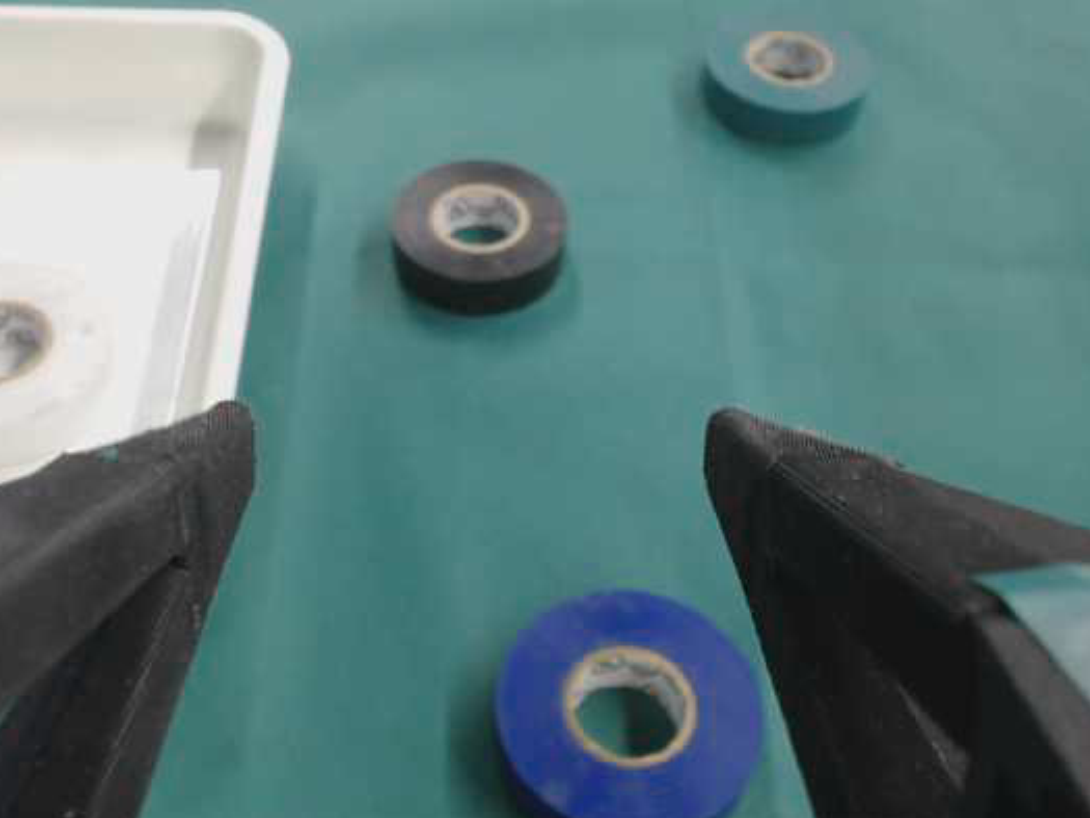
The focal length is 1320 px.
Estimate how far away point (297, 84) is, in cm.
57.6
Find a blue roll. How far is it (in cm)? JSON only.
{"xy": [638, 640], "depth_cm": 38.3}
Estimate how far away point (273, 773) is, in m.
0.372
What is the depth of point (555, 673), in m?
0.375
